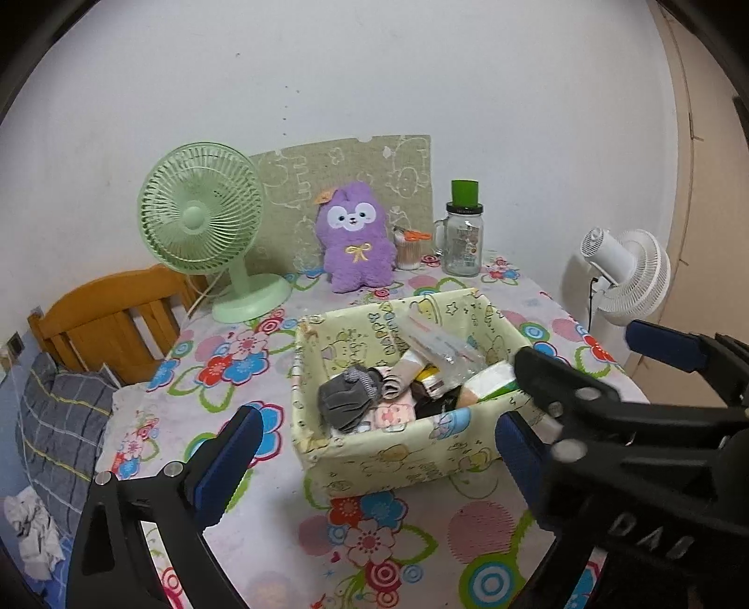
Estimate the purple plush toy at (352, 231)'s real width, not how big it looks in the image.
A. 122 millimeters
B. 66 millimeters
A
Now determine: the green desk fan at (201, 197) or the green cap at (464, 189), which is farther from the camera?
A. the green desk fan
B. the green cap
B
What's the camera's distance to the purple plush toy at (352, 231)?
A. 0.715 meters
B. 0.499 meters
B
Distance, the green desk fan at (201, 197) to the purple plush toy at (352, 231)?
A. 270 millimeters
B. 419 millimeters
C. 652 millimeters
A
